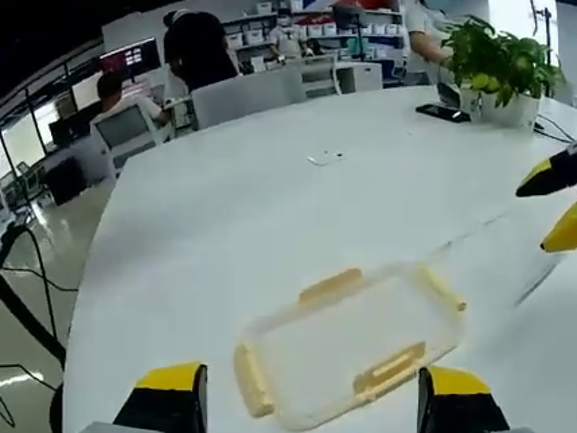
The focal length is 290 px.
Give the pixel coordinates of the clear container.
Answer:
(347,344)

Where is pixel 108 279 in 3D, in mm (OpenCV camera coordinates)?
(-264, 84, 347)

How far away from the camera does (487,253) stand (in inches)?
10.23

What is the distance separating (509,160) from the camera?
1.440ft

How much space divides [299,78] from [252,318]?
1076 millimetres

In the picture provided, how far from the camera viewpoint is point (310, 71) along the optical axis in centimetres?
282.6

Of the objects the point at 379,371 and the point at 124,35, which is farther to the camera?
the point at 124,35

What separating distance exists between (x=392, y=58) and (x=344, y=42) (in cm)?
99.9

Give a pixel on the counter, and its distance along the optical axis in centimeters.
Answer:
(292, 201), 42.0 centimeters

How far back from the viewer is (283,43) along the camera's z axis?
12.702ft

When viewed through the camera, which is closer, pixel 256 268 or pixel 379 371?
pixel 379 371

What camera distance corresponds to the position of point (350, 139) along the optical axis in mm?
608

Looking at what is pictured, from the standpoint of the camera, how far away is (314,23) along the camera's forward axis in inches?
180.66

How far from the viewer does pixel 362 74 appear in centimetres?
298.2

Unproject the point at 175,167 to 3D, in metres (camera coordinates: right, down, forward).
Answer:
(-0.286, -0.126, 0.675)

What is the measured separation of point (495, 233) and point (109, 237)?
0.608 meters

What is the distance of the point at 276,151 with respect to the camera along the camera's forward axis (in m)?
0.615

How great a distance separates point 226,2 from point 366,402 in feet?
18.900

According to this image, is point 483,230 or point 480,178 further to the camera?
point 480,178
